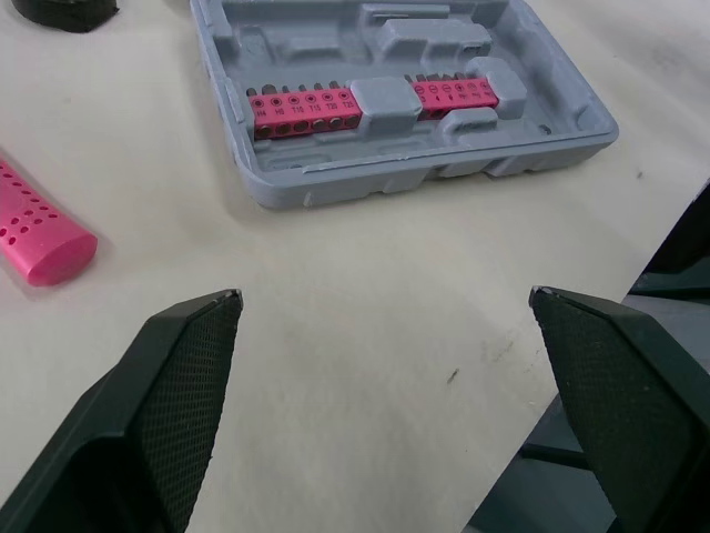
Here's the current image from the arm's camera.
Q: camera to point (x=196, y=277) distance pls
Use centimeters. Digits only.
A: 15.4
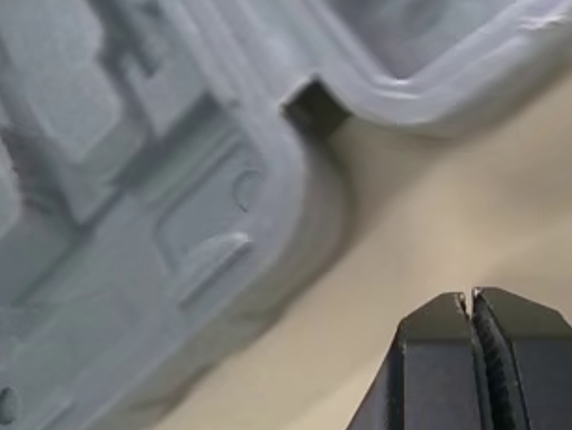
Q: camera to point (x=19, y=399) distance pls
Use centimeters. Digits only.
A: 14.9
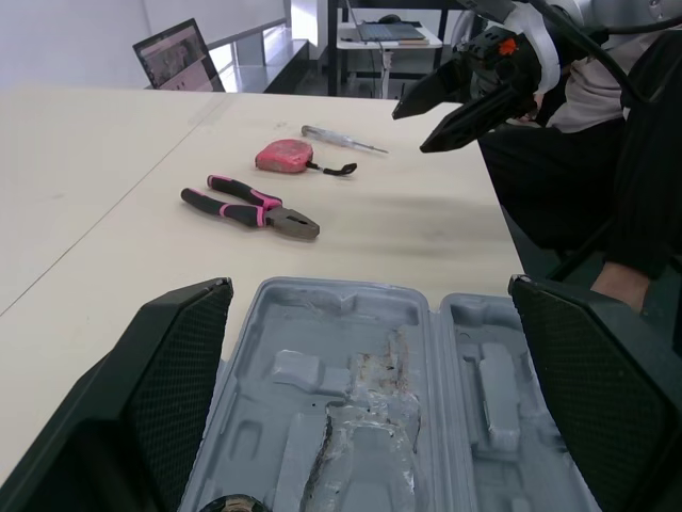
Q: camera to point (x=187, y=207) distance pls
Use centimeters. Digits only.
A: 42.6
